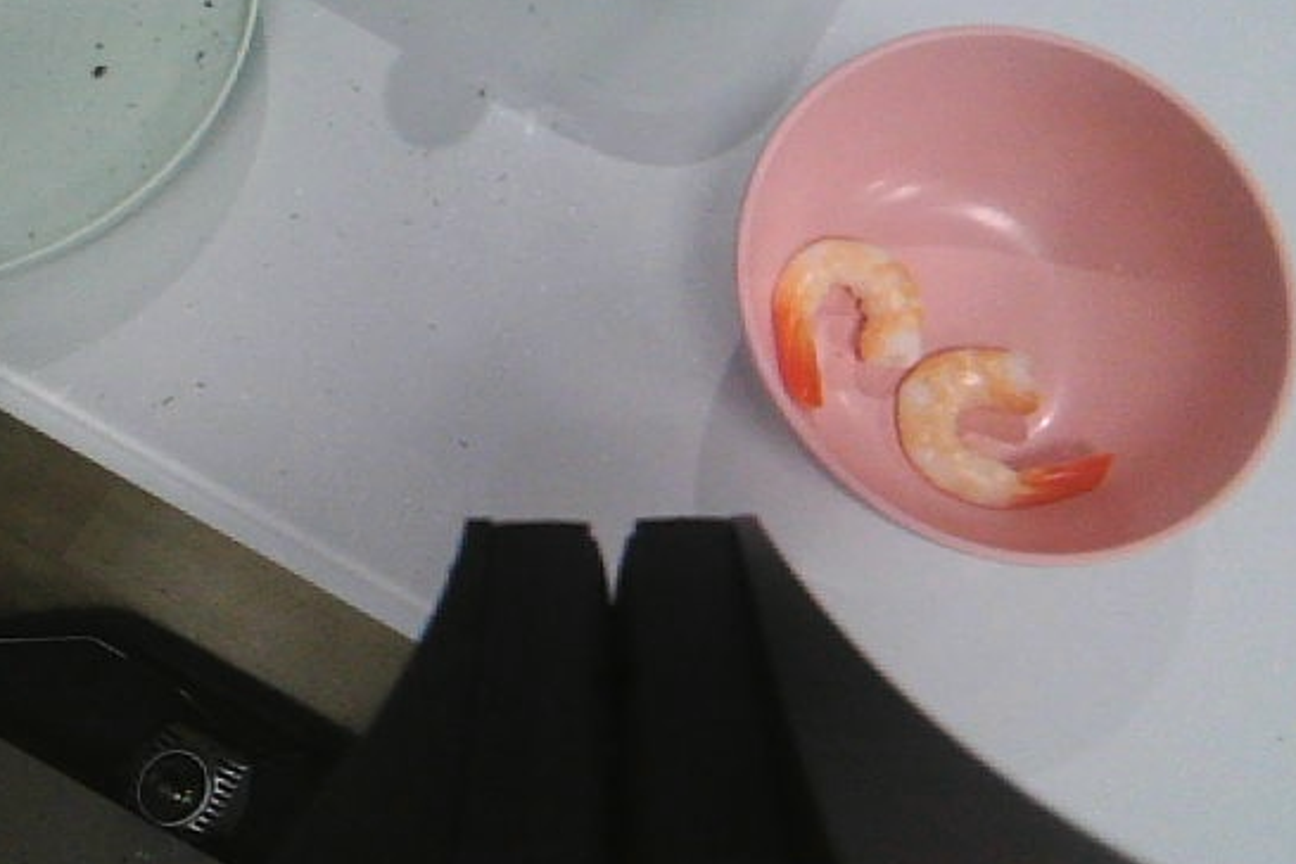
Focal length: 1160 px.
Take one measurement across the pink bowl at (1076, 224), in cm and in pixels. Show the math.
Physical size ≈ 13.1 cm
Edges: (754, 178), (1277, 411)
Apparent size = √((1277 - 754)² + (411 - 178)²) = 573 px
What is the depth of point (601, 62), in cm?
35.2
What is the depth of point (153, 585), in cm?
101.0
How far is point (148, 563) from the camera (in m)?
1.01
